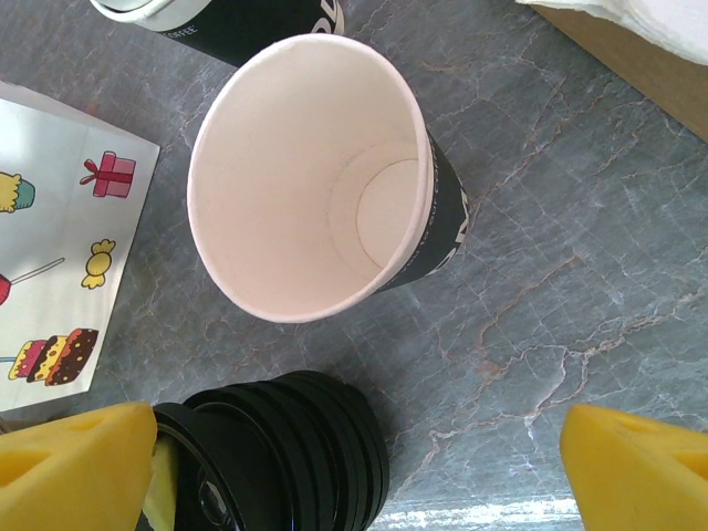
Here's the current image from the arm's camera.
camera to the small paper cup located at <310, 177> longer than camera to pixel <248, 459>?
yes
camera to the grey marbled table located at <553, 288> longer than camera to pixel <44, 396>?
no
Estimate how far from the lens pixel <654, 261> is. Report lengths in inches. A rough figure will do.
7
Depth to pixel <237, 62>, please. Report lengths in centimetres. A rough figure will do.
22
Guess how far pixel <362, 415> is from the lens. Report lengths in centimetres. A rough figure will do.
20
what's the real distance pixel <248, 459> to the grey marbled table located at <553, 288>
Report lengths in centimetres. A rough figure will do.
15
